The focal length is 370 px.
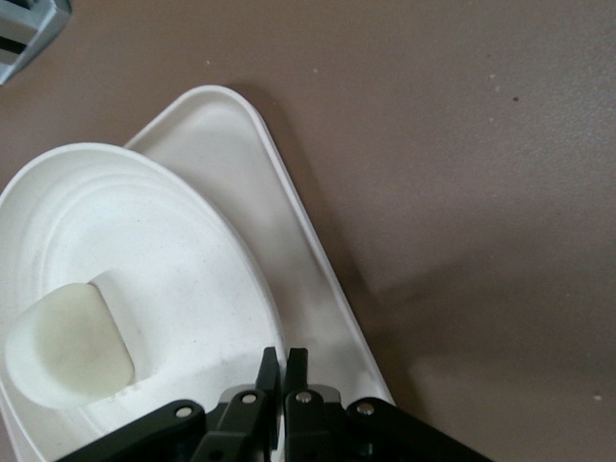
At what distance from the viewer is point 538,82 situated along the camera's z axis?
13.0 cm

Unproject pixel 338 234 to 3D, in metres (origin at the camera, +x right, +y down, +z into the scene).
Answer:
(0.012, 0.001, 0.166)

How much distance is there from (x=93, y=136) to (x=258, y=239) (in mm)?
133

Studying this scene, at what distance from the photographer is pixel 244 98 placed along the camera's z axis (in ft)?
0.588

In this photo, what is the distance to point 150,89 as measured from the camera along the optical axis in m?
0.204

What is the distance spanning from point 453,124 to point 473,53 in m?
0.026

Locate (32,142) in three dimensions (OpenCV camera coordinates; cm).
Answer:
(-19.0, -6.1, 25.2)

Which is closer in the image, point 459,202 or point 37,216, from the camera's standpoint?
point 459,202

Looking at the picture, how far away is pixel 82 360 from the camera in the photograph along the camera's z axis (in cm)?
19.0

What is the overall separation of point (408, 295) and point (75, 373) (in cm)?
16.9

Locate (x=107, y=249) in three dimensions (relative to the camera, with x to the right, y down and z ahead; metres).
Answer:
(-0.107, 0.009, 0.195)

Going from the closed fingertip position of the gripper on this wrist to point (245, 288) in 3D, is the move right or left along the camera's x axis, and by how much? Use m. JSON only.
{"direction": "left", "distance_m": 0.019}

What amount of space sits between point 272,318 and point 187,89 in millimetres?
127

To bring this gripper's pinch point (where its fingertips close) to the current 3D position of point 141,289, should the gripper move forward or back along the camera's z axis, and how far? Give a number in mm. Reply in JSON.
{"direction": "forward", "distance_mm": 32}

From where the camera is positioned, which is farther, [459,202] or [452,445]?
[459,202]

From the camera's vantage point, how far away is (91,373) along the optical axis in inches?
7.53

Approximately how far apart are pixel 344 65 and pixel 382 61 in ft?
0.054

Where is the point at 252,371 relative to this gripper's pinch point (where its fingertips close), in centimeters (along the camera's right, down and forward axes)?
(-1.6, 0.5, 1.0)

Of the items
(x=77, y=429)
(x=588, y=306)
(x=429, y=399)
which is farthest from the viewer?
(x=77, y=429)

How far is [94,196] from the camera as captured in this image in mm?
185

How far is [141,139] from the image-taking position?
0.658ft

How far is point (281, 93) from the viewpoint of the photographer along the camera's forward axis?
0.561 ft

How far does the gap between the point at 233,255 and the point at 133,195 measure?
0.058 m

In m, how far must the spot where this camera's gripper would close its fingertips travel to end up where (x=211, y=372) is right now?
0.045

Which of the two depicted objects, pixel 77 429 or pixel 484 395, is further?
pixel 77 429

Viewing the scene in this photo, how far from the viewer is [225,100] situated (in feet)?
0.588

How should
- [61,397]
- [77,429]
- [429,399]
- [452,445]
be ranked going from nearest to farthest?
1. [452,445]
2. [429,399]
3. [61,397]
4. [77,429]
